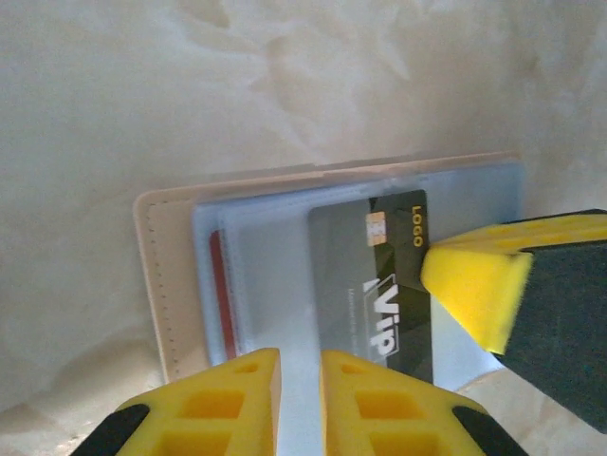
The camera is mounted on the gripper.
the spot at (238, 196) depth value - 11 cm
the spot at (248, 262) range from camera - 11 cm
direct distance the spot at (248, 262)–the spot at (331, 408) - 5 cm
